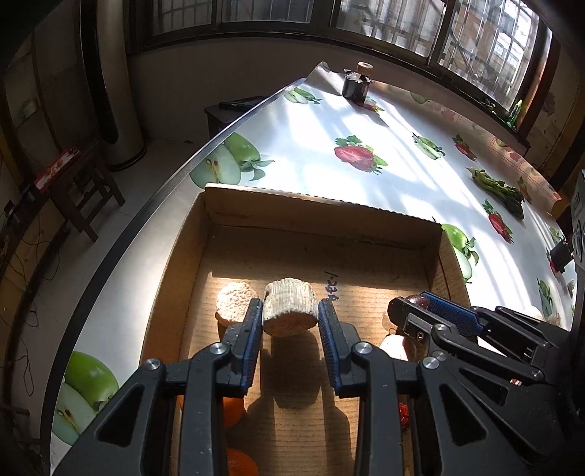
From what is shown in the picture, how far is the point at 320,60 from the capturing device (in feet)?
2.76

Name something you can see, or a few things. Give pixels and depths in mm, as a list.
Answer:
- pale ribbed chunk (291, 311): 103 mm
- box (444, 256): 160 mm
- pale round slice (235, 302): 127 mm

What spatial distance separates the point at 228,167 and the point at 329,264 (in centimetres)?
13.4

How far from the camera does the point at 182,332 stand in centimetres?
12.6

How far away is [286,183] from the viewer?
22.2 centimetres

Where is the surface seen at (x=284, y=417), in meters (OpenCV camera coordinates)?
(-0.004, 0.102, 0.106)

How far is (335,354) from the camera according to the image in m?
0.08

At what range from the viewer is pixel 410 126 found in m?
0.39

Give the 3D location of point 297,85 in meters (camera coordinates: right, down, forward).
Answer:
(0.012, -0.347, 0.394)

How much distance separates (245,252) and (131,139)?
1759 mm

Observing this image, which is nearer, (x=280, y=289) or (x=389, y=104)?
(x=280, y=289)

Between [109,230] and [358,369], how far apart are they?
1446 mm

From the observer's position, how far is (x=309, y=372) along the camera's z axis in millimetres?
123

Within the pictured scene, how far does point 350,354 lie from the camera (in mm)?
76

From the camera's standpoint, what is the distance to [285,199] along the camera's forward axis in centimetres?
15.5

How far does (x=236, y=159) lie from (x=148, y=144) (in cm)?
188.7

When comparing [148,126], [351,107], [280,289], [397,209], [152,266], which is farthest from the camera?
[148,126]

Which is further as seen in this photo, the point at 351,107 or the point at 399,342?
the point at 351,107
